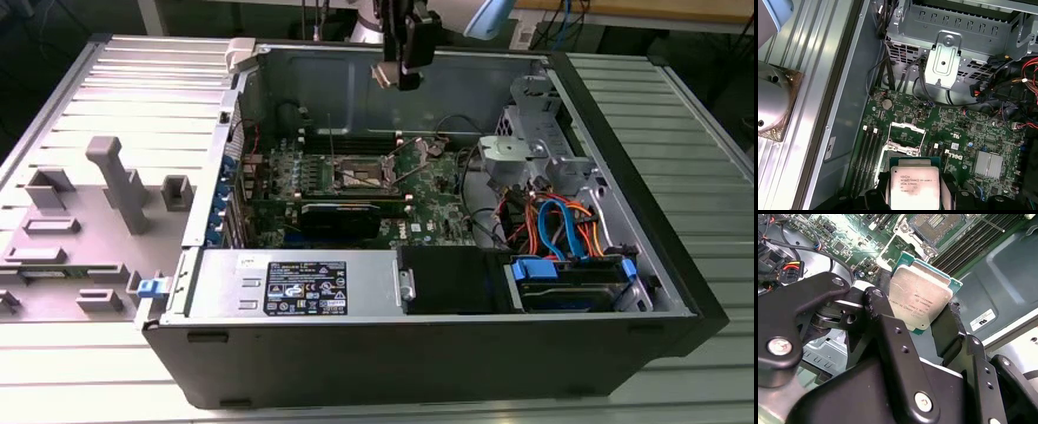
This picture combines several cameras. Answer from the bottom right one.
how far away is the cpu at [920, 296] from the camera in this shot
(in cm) 14.4 cm.
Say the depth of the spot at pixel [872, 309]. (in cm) 9.9 cm.
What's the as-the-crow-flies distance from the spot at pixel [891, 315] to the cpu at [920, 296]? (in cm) 4.9 cm.
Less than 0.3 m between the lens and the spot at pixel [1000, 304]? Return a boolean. True
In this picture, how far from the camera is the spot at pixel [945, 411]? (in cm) 7.3 cm.
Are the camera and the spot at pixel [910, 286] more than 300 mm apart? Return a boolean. False
